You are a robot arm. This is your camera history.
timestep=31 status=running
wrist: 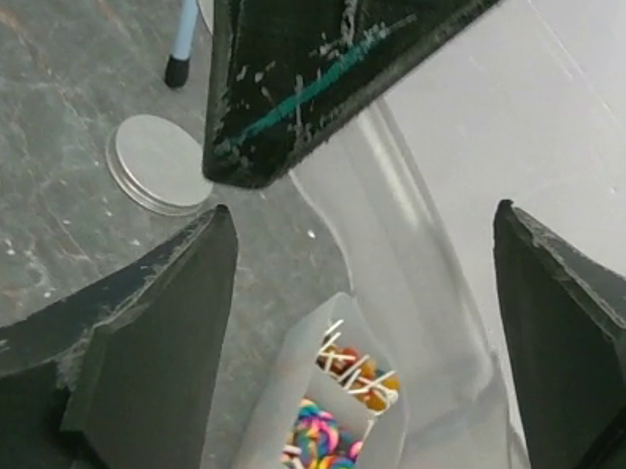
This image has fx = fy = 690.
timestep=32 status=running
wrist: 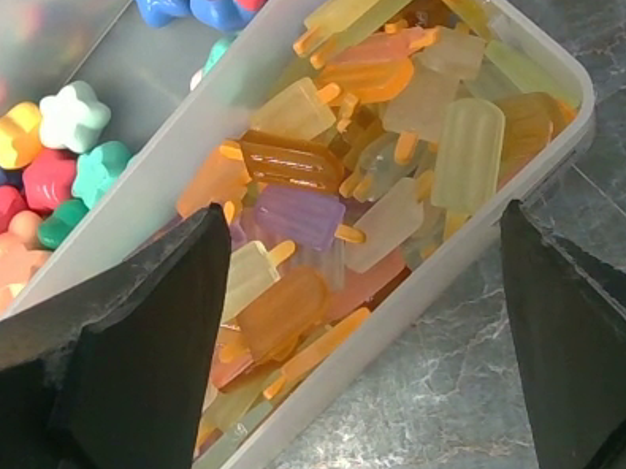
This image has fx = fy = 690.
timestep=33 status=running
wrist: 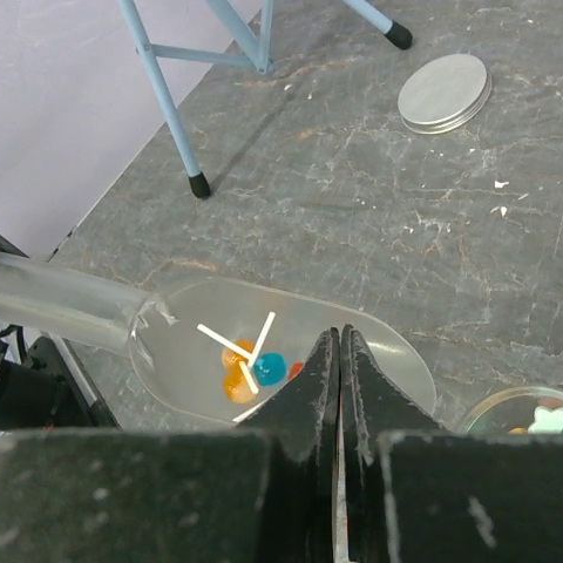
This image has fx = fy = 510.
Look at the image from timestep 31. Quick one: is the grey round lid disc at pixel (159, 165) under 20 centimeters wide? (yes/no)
yes

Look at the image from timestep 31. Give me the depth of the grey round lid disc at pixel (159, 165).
49.5 centimeters.

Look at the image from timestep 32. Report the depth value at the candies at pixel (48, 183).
The camera is 22.4 centimeters from the candies at pixel (48, 183).

